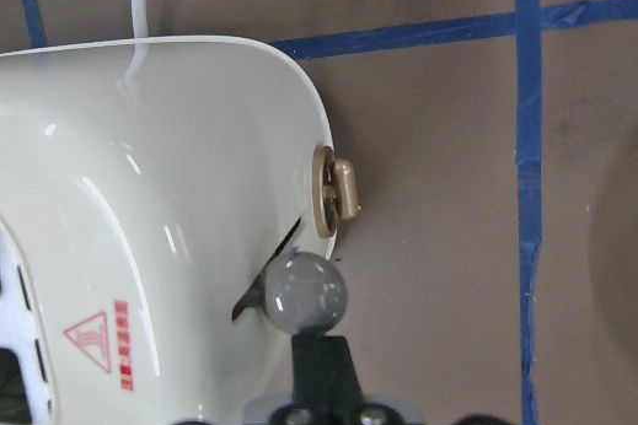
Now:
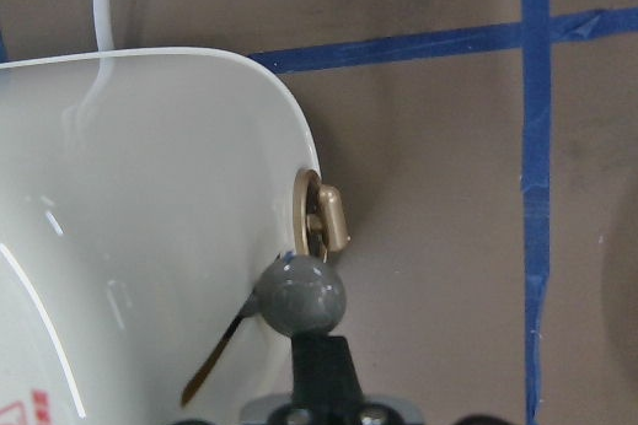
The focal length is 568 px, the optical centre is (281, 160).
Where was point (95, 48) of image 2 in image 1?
[130, 35]
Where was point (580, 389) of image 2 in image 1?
[570, 347]
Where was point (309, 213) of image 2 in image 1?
[325, 183]
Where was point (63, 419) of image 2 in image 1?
[139, 325]
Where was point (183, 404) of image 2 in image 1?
[233, 319]
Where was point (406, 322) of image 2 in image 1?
[411, 287]
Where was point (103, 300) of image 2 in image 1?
[171, 226]
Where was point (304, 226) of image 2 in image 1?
[321, 194]
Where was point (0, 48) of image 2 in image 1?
[41, 35]
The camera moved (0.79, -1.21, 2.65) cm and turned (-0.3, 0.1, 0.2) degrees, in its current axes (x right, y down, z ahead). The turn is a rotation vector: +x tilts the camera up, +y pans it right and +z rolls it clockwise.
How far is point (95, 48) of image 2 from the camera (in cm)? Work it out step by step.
Same point in image 1: (130, 35)
Lens distortion: small
Corrected for the turn = (130, 35) rotated by (0.3, -0.1, -0.2) degrees = (128, 32)
Disparity in x = 128 - 95 = 33 px
Pixels from centre = 128 - 281 = -153 px
Depth = (focal length * move right - pixels from centre * move ahead) / disparity = (568 * 0.79 - (-153) * 2.65) / 33 = (448.72 - (-405.45)) / 33 = 854.17 / 33 = 25.9 cm
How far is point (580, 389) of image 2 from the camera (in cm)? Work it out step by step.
Same point in image 1: (570, 347)
Lens distortion: small
Corrected for the turn = (570, 347) rotated by (0.3, -0.1, -0.2) degrees = (569, 343)
Disparity in y = 343 - 389 = -46 px
Pixels from centre = 343 - 160 = 183 px
Depth = (focal length * move down - pixels from centre * move ahead) / disparity = (568 * (-1.21) - 183 * 2.65) / (-46) = (-687.28 - 484.95) / (-46) = -1172.23 / (-46) = 25.5 cm
